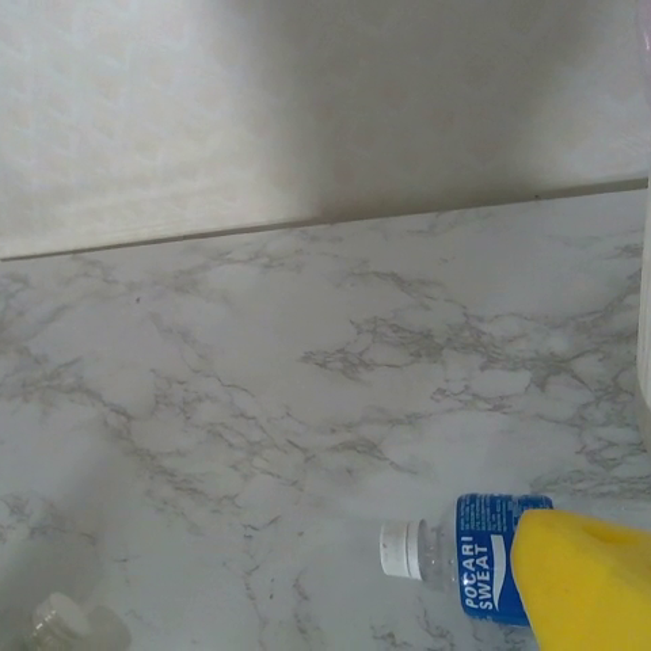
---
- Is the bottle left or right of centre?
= right
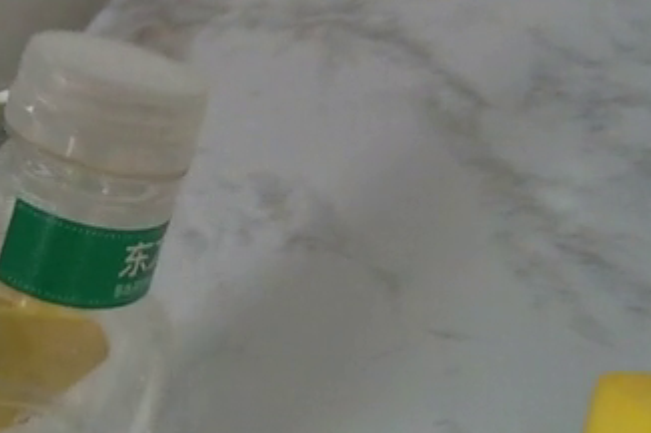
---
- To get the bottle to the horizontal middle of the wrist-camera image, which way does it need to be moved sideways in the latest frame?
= right
